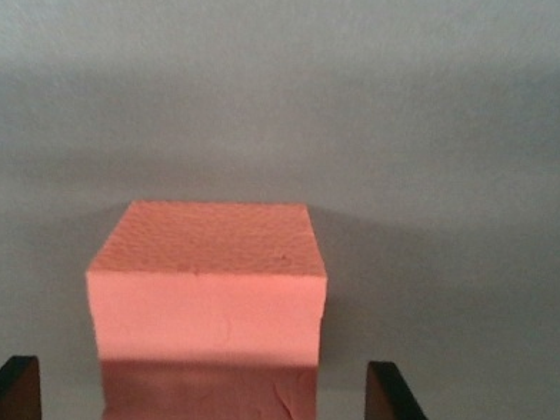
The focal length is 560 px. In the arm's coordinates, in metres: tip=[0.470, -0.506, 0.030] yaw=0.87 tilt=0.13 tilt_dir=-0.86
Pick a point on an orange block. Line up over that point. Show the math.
Orange block: pixel (207, 292)
Spot straight below the gripper: (204, 392)
Gap right in the picture: about 0.004 m
Gap up in the picture: about 0.042 m
Picture right, in the arm's axes = (cos(yaw), sin(yaw)) = (cos(0.87), sin(0.87)) = (0.645, 0.764)
Picture up, in the arm's axes = (-sin(yaw), cos(yaw)) = (-0.764, 0.645)
Move = gap right * picture right + gap up * picture up = 0.004 * (0.645, 0.764) + 0.042 * (-0.764, 0.645) = (-0.030, 0.030) m
Target = tip + move = (0.470, -0.506) + (-0.030, 0.030) = (0.440, -0.476) m
Length of the move = sqrt((-0.030)^2 + 0.030^2) = 0.042 m
Lined up to begin with (within 0.02 m)? 0.042 >= 0.02, so no
